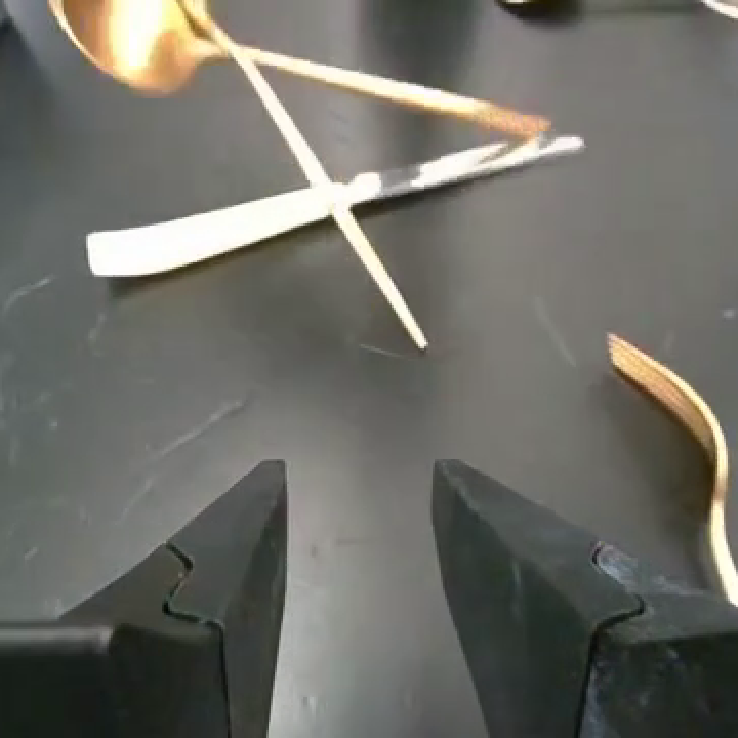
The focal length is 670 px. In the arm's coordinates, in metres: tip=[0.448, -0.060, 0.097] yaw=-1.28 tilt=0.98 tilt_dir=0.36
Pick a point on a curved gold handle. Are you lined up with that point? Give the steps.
Curved gold handle: pixel (679, 406)
Going straight down, the gripper lands at: (370, 645)
Error right in the image ≈ 0.103 m
Error up in the image ≈ 0.069 m
Image right, in the arm's axes = (cos(yaw), sin(yaw)) = (cos(-1.28), sin(-1.28)) = (0.287, -0.958)
Image up, in the arm's axes = (-sin(yaw), cos(yaw)) = (0.958, 0.287)
Move = error right × image right + error up × image up = 0.103 × (0.287, -0.958) + 0.069 × (0.958, 0.287) = (0.096, -0.079) m
New position = tip + move = (0.448, -0.060) + (0.096, -0.079) = (0.544, -0.139) m
Length of the move = √(0.096² + (-0.079)²) = 0.124 m
Lined up (within 0.02 m)? 0.124 ≥ 0.02, so no
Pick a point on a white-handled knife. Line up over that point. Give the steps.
White-handled knife: pixel (251, 216)
Going straight down, the gripper lands at: (370, 645)
Error right in the image ≈ -0.041 m
Error up in the image ≈ 0.177 m
Image right, in the arm's axes = (cos(yaw), sin(yaw)) = (cos(-1.28), sin(-1.28)) = (0.287, -0.958)
Image up, in the arm's axes = (-sin(yaw), cos(yaw)) = (0.958, 0.287)
Move = error right × image right + error up × image up = -0.041 × (0.287, -0.958) + 0.177 × (0.958, 0.287) = (0.158, 0.090) m
New position = tip + move = (0.448, -0.060) + (0.158, 0.090) = (0.606, 0.030) m
Length of the move = √(0.158² + 0.090²) = 0.182 m
Lined up before moving (within 0.02 m)? 0.182 ≥ 0.02, so no
